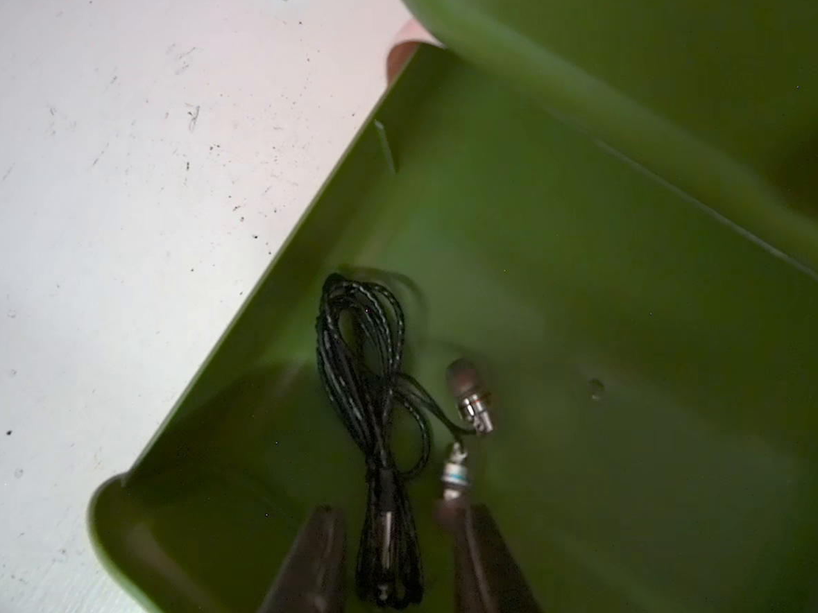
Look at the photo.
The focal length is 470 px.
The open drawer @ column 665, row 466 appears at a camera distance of 5.8 inches.
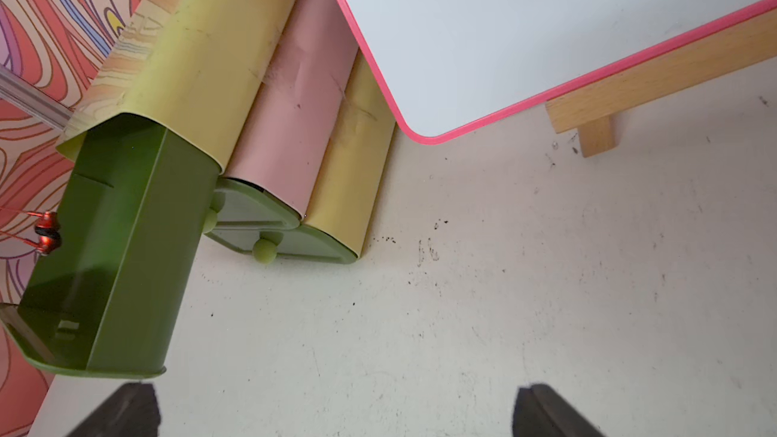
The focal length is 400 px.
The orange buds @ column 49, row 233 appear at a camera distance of 13.9 inches.
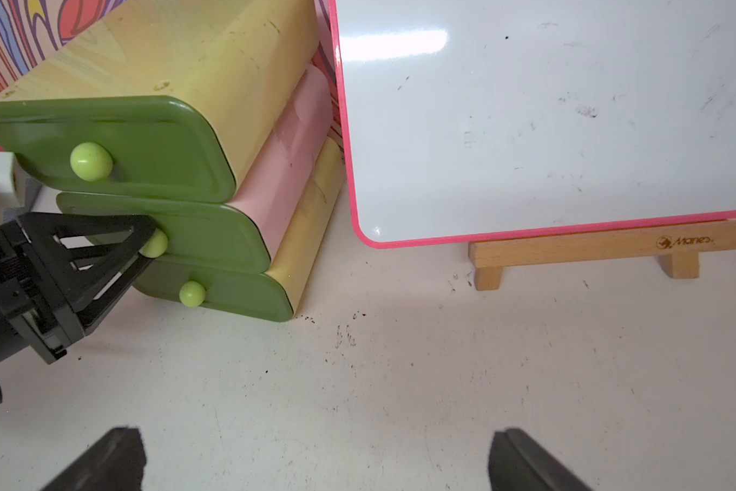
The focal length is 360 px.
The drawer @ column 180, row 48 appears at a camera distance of 9.4 inches.
